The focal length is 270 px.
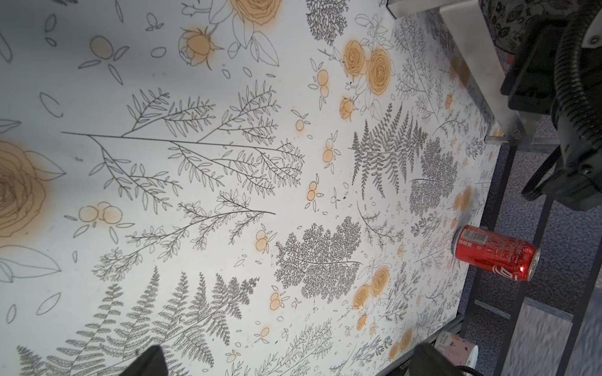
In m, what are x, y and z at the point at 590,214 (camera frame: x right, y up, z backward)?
(0.571, -0.051, -0.570)

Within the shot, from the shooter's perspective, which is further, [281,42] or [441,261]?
[441,261]

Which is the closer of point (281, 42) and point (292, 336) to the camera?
point (281, 42)

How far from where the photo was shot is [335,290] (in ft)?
0.972

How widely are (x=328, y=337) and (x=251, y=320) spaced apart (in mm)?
125

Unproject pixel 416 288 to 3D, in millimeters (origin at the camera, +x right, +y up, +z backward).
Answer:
(191, -157, -455)

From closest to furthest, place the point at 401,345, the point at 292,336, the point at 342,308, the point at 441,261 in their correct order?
the point at 292,336, the point at 342,308, the point at 401,345, the point at 441,261

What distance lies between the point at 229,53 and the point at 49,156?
0.109 m

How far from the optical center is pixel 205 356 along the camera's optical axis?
0.644 ft

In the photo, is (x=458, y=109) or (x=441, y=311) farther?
(x=441, y=311)

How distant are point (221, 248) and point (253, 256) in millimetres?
30

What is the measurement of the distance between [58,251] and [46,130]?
55 millimetres

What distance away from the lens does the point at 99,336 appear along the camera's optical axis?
0.145 metres

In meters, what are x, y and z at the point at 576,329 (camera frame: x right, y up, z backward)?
(0.551, -0.268, -0.564)

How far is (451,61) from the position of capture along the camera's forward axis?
0.380 m

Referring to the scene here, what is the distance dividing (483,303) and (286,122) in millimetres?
726

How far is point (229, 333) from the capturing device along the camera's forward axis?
8.19 inches

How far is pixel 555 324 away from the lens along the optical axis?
58.7 centimetres

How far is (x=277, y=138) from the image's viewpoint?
0.208m

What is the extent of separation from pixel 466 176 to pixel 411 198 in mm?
200

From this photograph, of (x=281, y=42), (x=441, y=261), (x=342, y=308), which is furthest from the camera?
(x=441, y=261)

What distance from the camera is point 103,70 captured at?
5.09 inches

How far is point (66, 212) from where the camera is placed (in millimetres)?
127
